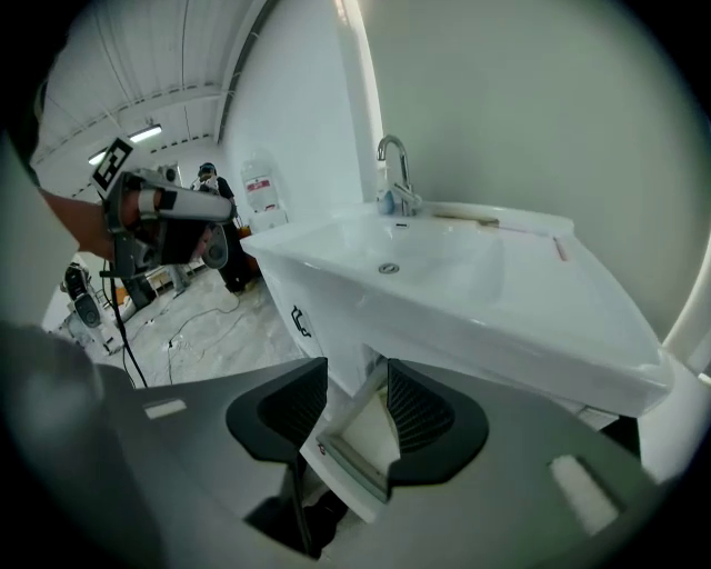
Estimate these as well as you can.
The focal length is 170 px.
(1) dist the point at 264,175 to the point at 389,242 (cm)?
Solution: Approx. 136.0cm
(2) Quick one: how much further out is the point at 224,310 than the point at 264,175 (cm)?
Solution: Approx. 44.7cm
(3) What is the distance between the point at 296,388 and the point at 224,310, measured point to point (cm)?
Solution: Approx. 224.0cm
